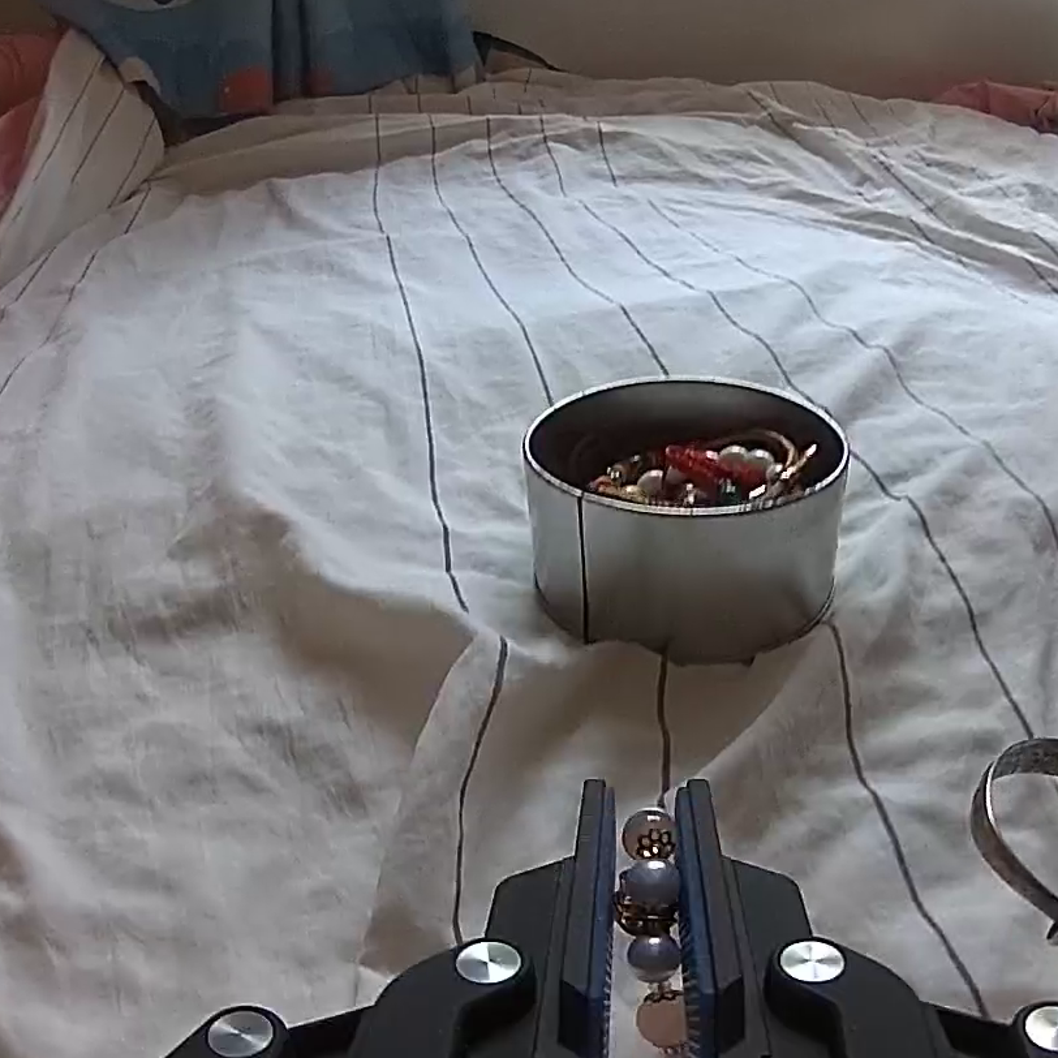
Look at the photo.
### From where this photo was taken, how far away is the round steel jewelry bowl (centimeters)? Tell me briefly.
About 21.7 centimeters from the camera.

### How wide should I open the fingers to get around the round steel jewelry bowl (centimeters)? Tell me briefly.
About 8.9 centimeters, judging by the image.

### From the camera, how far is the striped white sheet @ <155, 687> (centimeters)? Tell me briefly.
Roughly 18.8 centimeters.

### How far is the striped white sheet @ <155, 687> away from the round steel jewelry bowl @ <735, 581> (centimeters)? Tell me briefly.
It comes to 16.1 centimeters.

